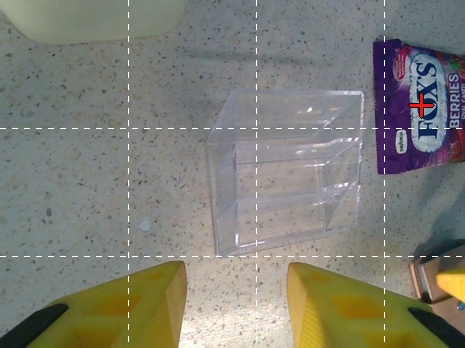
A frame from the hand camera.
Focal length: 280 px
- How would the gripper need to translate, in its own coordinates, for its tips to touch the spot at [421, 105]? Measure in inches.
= right: 7.0, then up: 0.3, then forward: 8.2
